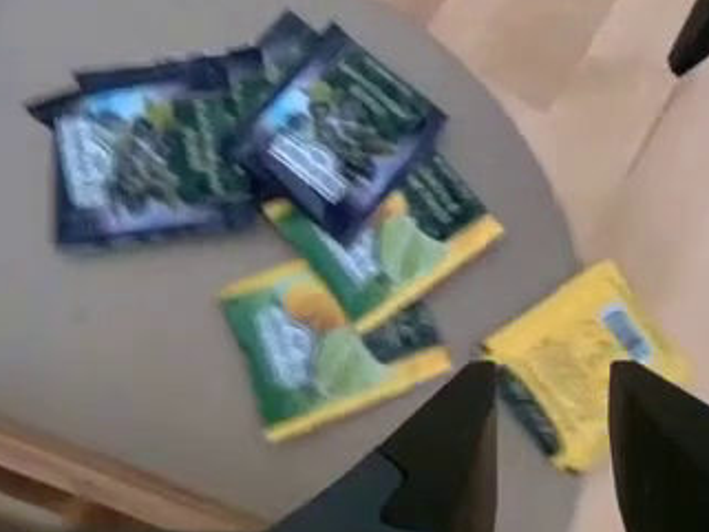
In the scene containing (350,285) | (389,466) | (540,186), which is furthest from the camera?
(540,186)

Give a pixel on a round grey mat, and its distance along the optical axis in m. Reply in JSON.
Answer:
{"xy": [1, 332], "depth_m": 0.296}

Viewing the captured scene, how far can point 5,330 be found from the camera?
29.7 cm

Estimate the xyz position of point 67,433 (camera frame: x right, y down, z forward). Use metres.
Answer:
(-0.104, 0.062, 0.287)

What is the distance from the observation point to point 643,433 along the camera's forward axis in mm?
80

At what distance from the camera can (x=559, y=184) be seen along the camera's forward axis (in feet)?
1.03

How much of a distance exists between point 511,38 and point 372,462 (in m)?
0.30

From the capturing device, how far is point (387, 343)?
29.0cm

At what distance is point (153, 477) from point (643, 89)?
0.27 metres

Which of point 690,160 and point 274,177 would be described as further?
point 690,160

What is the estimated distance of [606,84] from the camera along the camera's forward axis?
1.073 ft

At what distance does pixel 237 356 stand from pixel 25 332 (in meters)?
0.08

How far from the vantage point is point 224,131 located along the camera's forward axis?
29.6cm

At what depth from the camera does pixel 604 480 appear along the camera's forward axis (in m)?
0.28

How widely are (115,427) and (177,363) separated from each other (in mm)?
31

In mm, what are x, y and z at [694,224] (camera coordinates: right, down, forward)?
(157, -20, 309)

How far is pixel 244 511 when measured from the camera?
27.8 cm

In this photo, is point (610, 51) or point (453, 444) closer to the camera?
point (453, 444)
